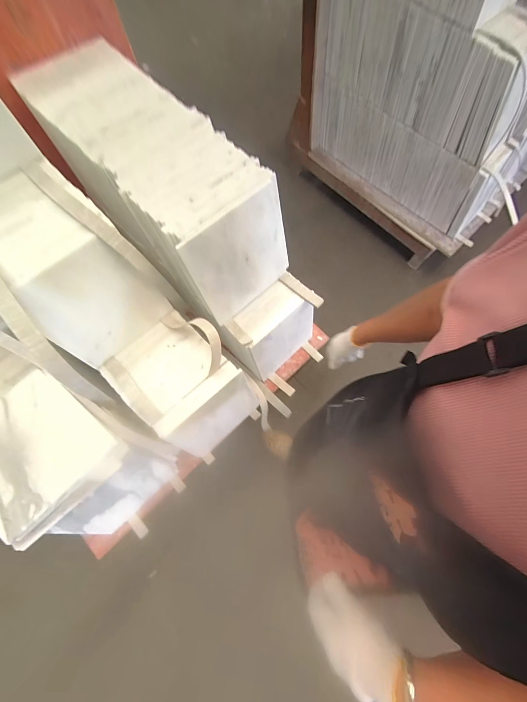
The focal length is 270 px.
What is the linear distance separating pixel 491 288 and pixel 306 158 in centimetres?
194.7

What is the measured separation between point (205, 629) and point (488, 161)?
9.338 feet

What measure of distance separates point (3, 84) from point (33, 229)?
45.9cm

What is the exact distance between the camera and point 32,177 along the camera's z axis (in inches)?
26.69

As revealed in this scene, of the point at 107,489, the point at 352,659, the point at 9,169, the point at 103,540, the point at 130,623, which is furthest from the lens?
the point at 130,623

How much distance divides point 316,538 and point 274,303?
0.706m

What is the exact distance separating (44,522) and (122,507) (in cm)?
26.8

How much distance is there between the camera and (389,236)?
182.1 centimetres

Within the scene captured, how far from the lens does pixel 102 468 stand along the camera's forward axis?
2.378 feet

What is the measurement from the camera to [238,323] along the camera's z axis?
0.922 meters

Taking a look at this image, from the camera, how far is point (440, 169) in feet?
4.577

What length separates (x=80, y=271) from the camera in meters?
0.662

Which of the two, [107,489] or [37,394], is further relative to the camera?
[107,489]

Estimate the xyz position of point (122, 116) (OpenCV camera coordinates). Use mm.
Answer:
(-358, -592, 758)

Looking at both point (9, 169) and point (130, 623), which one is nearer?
point (9, 169)

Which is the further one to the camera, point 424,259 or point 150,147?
point 424,259

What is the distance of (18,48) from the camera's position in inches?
29.03

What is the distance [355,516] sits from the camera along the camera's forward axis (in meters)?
0.707

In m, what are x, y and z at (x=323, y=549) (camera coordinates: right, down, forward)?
(0.143, 0.472, 0.605)

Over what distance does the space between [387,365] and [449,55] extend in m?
1.277

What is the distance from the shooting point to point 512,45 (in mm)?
1040

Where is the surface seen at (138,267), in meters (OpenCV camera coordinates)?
(-0.315, -0.205, 0.721)

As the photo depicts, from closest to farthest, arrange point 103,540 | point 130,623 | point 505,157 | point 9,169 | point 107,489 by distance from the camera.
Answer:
point 9,169, point 107,489, point 103,540, point 505,157, point 130,623
